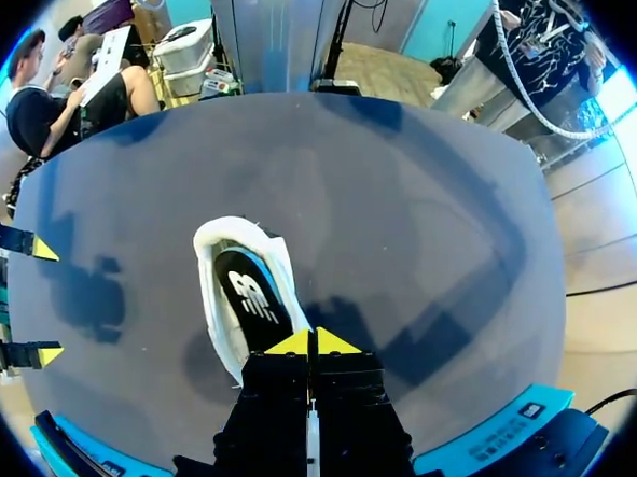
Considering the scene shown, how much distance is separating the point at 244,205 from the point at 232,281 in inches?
4.91

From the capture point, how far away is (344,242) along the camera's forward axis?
0.284 m

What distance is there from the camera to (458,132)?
1.223ft

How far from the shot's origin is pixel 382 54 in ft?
5.191

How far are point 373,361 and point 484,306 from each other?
1.137 ft

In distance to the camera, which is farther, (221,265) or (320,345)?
(221,265)

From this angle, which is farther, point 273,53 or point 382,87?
point 382,87

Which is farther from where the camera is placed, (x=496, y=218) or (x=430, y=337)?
(x=496, y=218)

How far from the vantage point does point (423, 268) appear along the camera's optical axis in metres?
0.291

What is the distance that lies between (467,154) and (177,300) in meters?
0.546

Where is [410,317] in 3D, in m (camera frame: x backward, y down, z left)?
(-0.272, 0.104, -0.122)

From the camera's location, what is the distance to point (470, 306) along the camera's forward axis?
288 mm

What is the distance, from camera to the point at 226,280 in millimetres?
185

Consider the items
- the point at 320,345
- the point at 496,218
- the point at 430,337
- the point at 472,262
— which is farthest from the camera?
the point at 496,218

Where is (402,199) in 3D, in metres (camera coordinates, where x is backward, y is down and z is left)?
(-0.311, -0.056, -0.121)

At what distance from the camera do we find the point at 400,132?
343 mm

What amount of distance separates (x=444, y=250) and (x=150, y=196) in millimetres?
441

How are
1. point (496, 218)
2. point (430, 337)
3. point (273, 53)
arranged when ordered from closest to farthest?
point (430, 337) < point (496, 218) < point (273, 53)

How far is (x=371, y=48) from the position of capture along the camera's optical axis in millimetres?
1586

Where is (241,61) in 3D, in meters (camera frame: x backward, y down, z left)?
(-0.517, -0.546, 0.232)

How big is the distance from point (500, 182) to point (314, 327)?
0.469 metres

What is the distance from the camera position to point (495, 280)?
0.305 m

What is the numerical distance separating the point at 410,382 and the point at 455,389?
99mm
